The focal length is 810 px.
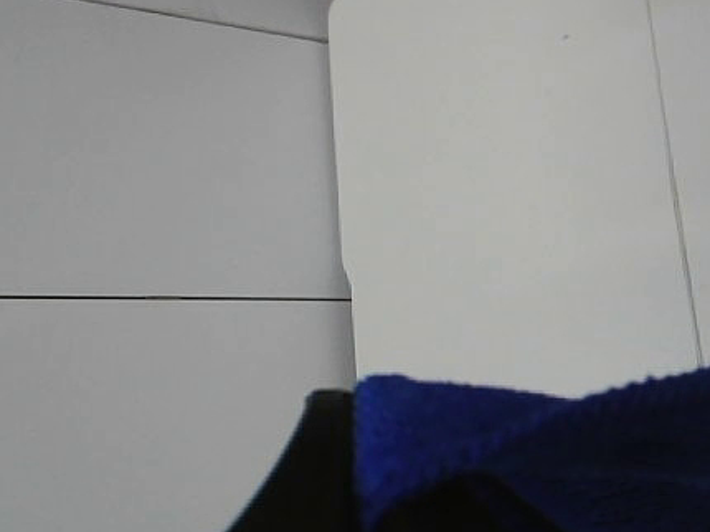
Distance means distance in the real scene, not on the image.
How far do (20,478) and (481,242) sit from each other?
60.0 centimetres

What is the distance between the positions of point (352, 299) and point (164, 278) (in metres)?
0.265

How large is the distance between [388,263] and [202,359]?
282 millimetres

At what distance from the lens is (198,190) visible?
114.6 centimetres

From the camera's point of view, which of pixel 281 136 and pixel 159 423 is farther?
pixel 281 136

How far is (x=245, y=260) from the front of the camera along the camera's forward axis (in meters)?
1.160

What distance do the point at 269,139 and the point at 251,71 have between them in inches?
4.26

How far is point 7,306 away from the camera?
100.6 cm

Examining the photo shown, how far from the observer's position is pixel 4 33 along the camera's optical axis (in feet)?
3.491

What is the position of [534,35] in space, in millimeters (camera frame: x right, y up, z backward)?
(179, 230, -808)

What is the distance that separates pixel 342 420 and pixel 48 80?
1088 mm

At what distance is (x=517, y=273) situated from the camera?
82.1 centimetres

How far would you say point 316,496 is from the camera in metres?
0.088

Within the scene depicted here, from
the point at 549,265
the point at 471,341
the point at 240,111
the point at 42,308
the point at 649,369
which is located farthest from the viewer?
the point at 240,111

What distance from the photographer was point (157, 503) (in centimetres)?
102.9

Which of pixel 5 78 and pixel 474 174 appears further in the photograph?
pixel 5 78

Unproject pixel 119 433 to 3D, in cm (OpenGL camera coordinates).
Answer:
(-29.4, -20.9, -103.0)

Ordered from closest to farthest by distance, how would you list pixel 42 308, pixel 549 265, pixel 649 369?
1. pixel 649 369
2. pixel 549 265
3. pixel 42 308

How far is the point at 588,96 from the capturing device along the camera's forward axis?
73.6 cm

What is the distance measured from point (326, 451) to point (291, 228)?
3.644 feet

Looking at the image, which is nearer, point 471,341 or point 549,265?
point 549,265

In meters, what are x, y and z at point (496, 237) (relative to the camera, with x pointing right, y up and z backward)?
(0.148, 0.030, -0.855)

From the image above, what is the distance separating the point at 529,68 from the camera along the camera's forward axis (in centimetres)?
81.3
